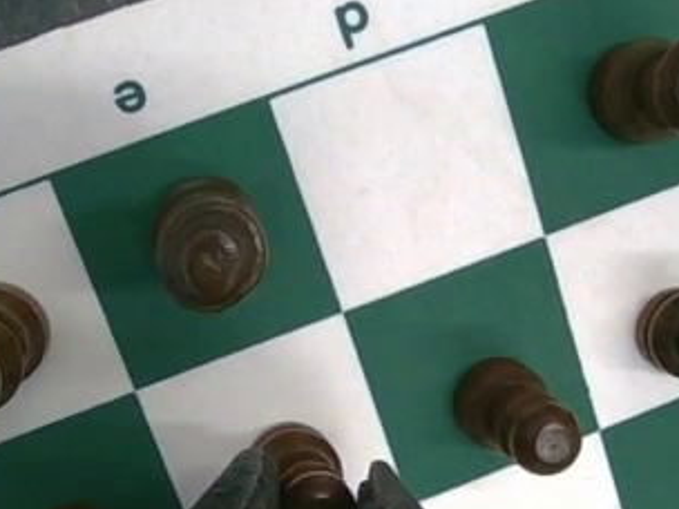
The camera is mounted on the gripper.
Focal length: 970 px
nearer the camera, the spot at pixel (313, 494) or the spot at pixel (508, 284): the spot at pixel (313, 494)
the spot at pixel (356, 280) range from camera: 16.2 centimeters
the spot at pixel (492, 472) observed depth: 16.9 centimeters
the spot at pixel (291, 59) depth from viewpoint: 15.7 centimeters
